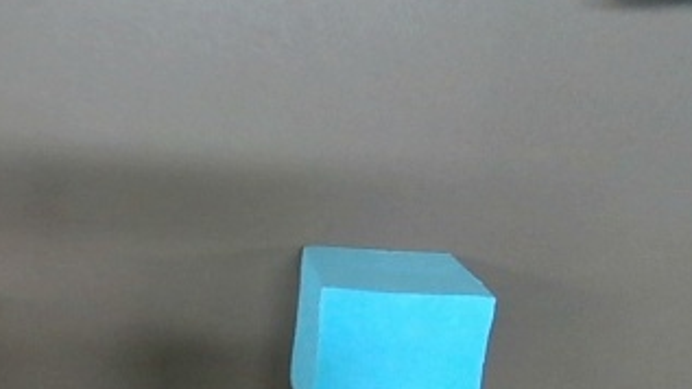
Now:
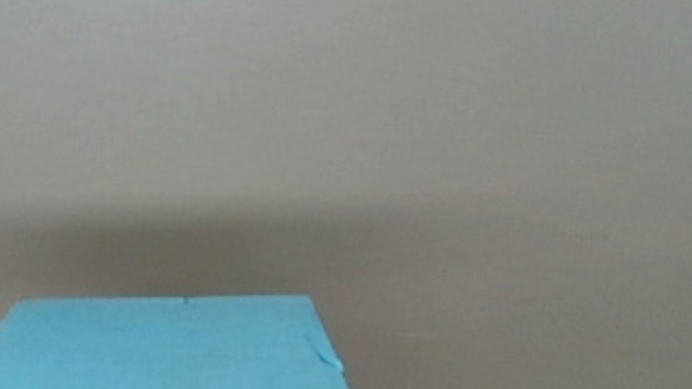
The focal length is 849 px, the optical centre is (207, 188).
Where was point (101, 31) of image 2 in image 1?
[690, 64]
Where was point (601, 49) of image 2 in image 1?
out of view
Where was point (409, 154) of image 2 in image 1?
out of view
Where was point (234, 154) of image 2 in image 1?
out of view
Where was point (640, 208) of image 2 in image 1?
out of view
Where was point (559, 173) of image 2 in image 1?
out of view
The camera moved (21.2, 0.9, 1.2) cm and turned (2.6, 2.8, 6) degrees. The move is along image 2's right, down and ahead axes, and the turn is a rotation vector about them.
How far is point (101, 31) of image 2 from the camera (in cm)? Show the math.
In image 1: (690, 64)
Lens distortion: small
With the camera's turn undone = (690, 64) rotated by (-2.6, -2.8, -6) degrees = (621, 60)
Shift in x = 621 - 101 = 520 px
Pixels from centre = 621 - 207 = 414 px
Depth = (focal length × move right - pixels from centre × move ahead) / shift = (849 × 21.2 - 414 × 1.2) / 520 = (17998.8 - 496.8) / 520 = 17502 / 520 = 33.7 cm
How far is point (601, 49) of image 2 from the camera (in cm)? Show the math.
In image 1: out of view, so can't triangulate
Depth by eye ≈ 35.0 cm
